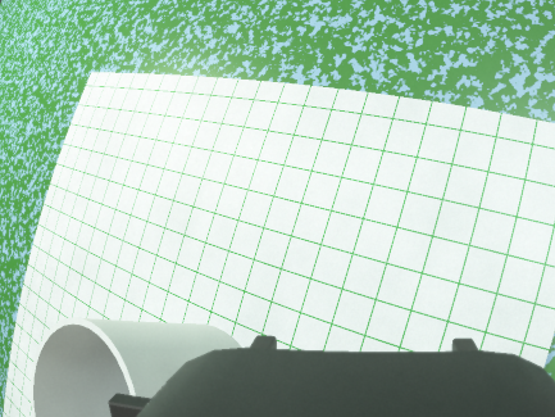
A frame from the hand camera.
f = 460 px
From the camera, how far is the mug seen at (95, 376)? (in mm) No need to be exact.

Its depth is about 233 mm.

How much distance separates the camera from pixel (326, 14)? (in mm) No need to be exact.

About 273 mm.

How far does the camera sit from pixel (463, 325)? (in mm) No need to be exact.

192 mm, roughly.

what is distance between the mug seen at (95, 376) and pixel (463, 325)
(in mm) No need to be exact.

The distance is about 196 mm.

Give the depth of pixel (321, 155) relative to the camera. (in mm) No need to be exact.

Its depth is about 249 mm.

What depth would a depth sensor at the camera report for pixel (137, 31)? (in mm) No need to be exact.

That's 370 mm.

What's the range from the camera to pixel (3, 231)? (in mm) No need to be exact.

Approximately 415 mm.

